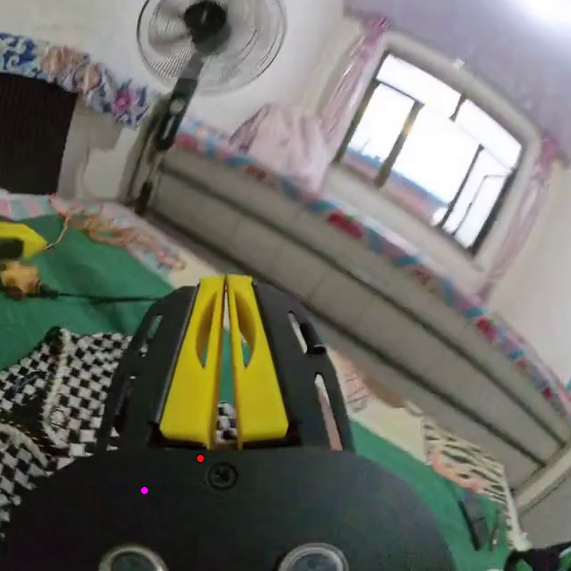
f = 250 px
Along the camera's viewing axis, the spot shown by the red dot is 4.6 cm out.
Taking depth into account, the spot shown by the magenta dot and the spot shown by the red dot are 1.5 cm apart.
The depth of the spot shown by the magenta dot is 3.7 cm.
